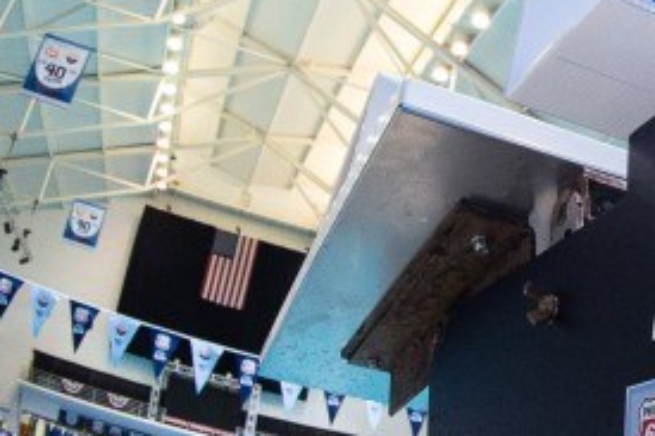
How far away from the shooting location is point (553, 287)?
1.35m

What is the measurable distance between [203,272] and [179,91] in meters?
7.57

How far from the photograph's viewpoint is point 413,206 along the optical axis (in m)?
1.71

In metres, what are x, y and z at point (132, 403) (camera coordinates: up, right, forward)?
(-6.17, -6.30, 25.63)

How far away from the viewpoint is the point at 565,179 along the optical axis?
1.57m

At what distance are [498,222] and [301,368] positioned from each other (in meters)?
1.25

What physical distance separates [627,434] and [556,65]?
0.62 metres

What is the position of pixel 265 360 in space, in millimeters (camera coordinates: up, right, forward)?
(-532, -218, 2823)

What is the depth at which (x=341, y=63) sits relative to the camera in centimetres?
1663

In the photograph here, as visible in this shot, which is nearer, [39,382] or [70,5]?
[70,5]

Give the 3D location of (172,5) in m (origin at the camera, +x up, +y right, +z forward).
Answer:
(4.04, -2.89, 15.68)

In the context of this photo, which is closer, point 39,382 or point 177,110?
point 177,110

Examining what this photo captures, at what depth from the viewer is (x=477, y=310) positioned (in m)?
1.76

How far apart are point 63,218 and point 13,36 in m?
11.3

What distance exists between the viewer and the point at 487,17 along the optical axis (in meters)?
12.6

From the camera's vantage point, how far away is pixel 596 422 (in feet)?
3.78

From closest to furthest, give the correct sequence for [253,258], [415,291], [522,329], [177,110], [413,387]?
[522,329]
[415,291]
[413,387]
[177,110]
[253,258]

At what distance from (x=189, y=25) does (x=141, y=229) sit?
35.9 feet

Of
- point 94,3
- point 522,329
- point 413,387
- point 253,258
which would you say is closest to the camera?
point 522,329

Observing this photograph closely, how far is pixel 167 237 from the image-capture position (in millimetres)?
25144

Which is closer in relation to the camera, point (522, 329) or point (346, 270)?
point (522, 329)

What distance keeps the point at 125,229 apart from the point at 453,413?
25.0m

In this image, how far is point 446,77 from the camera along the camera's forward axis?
14.2m
